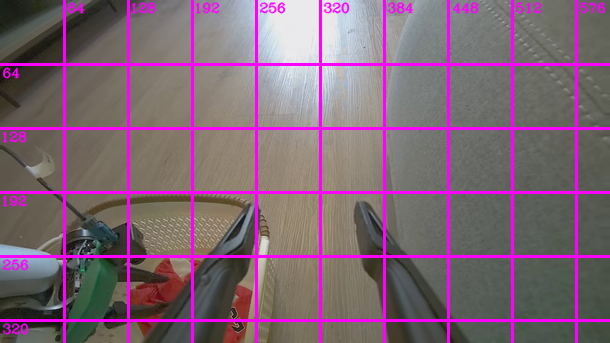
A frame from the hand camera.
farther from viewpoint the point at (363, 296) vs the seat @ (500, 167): The point at (363, 296)
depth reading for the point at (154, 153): 0.608 m
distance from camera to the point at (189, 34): 1.070 m
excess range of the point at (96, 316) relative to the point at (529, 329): 0.099 m
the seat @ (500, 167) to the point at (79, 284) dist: 0.349 m
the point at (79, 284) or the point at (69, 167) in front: The point at (79, 284)
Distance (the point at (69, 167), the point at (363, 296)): 0.795 m
